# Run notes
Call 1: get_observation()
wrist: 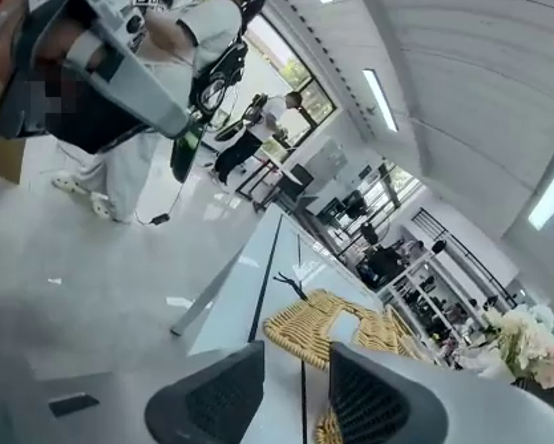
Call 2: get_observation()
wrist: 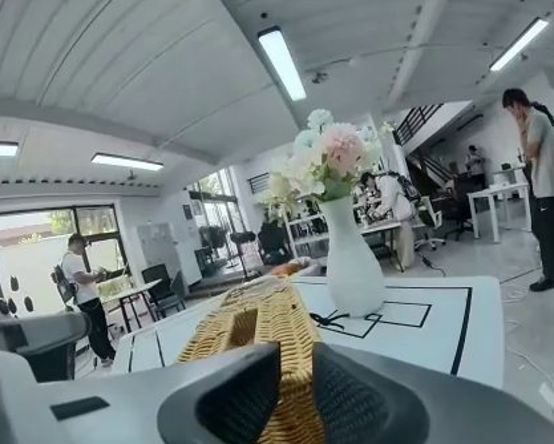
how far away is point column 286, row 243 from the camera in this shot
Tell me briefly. 13.1 feet from the camera.
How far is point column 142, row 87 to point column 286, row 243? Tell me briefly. Straight line: 11.0 feet.
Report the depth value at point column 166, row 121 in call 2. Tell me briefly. About 8.6 feet from the camera.
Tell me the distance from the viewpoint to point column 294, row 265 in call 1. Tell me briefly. Its depth is about 1.4 feet.
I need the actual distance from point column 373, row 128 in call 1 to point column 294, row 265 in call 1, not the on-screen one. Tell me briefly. Around 16.5 feet, point to point.
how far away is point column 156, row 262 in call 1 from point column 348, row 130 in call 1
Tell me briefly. It comes to 15.4 feet.
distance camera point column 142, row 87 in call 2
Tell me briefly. 6.1 feet, roughly.
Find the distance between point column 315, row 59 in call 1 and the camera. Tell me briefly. Maybe 10.8 feet.
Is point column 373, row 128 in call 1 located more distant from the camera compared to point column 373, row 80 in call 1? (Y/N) Y.
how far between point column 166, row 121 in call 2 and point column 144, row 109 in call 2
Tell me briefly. Roughly 1.4 feet in a straight line.
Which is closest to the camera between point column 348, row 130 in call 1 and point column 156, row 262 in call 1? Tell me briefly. That would be point column 156, row 262 in call 1.
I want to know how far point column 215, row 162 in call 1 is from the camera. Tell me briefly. 9.2 feet or so.
